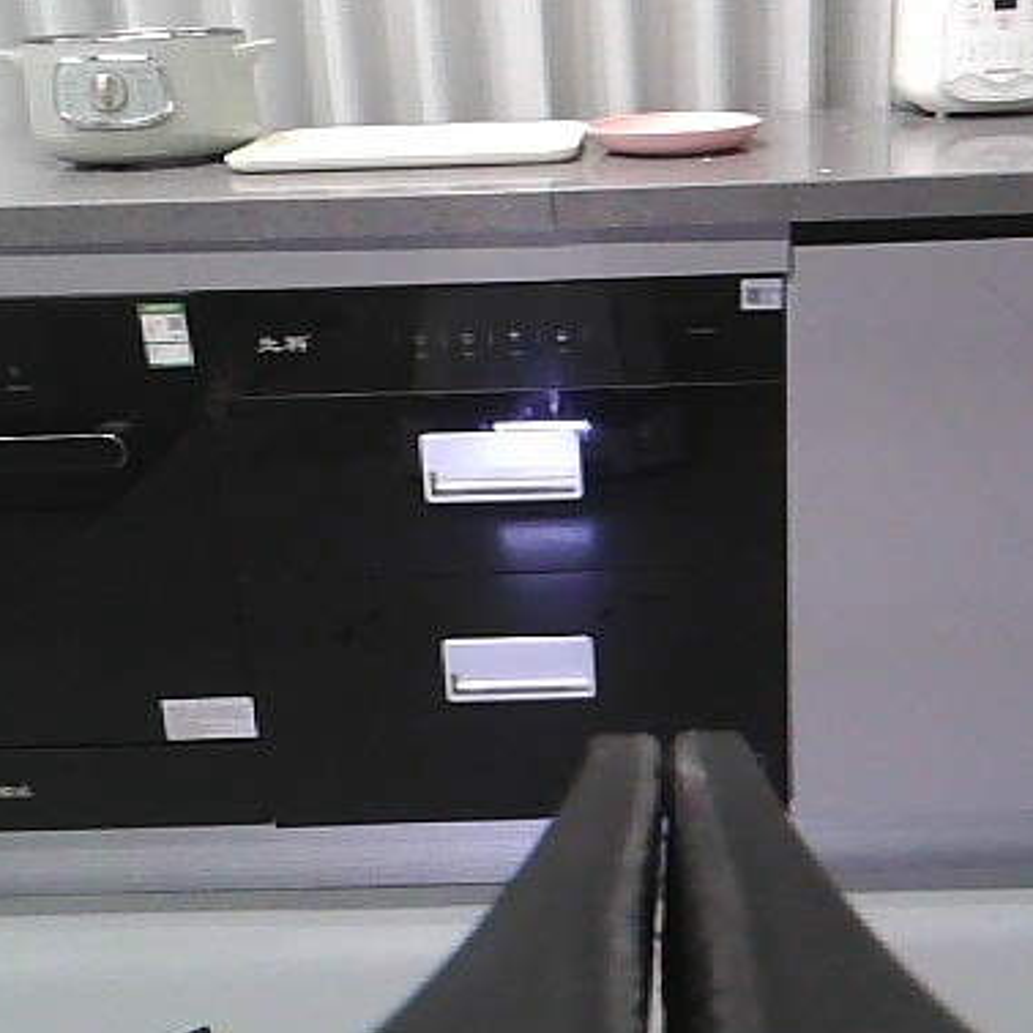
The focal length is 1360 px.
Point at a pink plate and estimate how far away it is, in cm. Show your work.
Position in the image: (733, 129)
Edge pixels: (588, 133), (750, 133)
Span in the image = 750 − 588 = 162 px
Actual span ≈ 18.4 cm
Distance from the camera = focal length × actual span ÷ span in the image = 1360 × 18.4 ÷ 162 = 154.5 cm
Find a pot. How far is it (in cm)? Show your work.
Position in the image: (132, 94)
Edge pixels: (133, 28), (133, 162)
Span in the image = 162 − 28 = 134 px
Actual span ≈ 13.9 cm
Distance from the camera = focal length × actual span ÷ span in the image = 1360 × 13.9 ÷ 134 = 141.1 cm
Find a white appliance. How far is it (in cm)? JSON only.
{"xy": [982, 17], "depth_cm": 160.0}
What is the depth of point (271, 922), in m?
1.567
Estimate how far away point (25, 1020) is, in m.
1.431
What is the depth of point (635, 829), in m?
0.074
